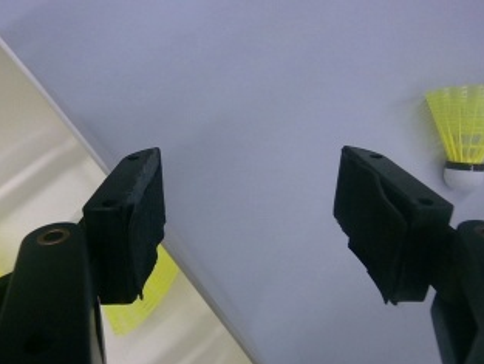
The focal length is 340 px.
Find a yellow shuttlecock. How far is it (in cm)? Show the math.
Position in the image: (472, 109)
Edges: (476, 85), (482, 182)
Size in pixels = sqrt((482 - 476)^2 + (182 - 85)^2) = 97 px
Actual size ≈ 7.5 cm
Distance from the camera = focal length * actual size / size in pixels = 340 * 7.5 / 97 = 26.3 cm
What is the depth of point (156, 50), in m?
0.280
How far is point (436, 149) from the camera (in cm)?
28.5
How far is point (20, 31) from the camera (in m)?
0.274
